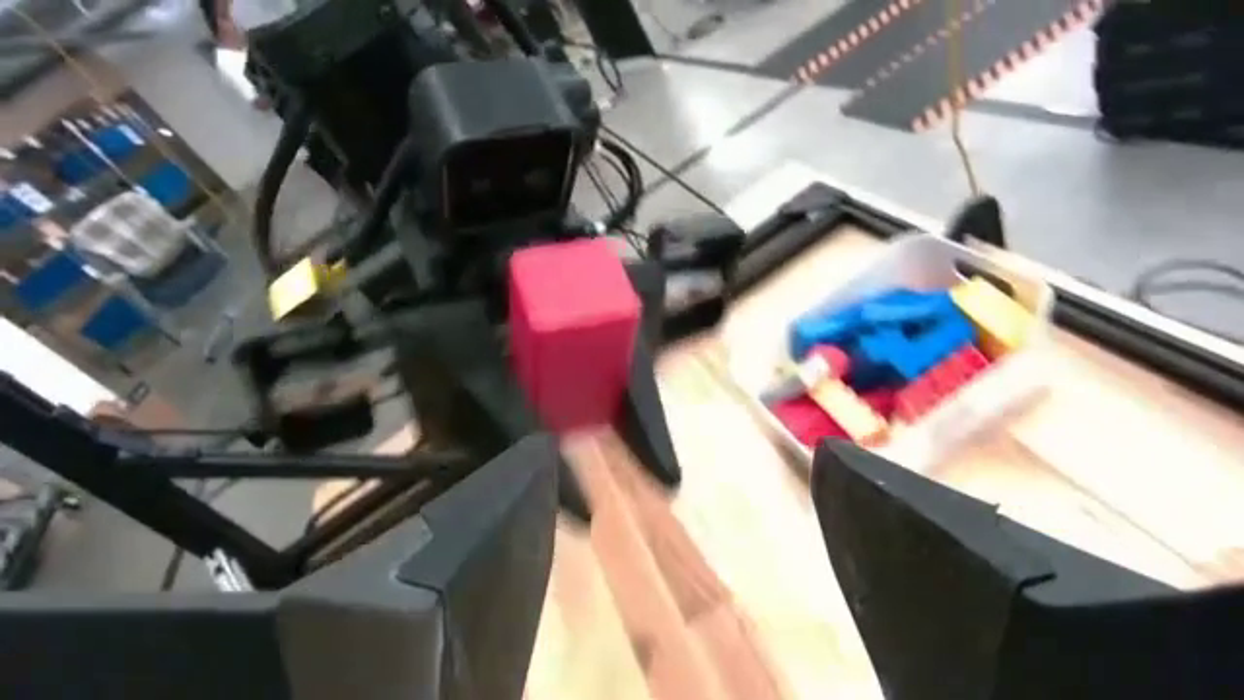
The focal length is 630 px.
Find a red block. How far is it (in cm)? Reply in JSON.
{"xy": [572, 292], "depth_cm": 17.4}
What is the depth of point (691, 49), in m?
4.479
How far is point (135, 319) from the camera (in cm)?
437.3
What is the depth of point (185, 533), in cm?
60.1
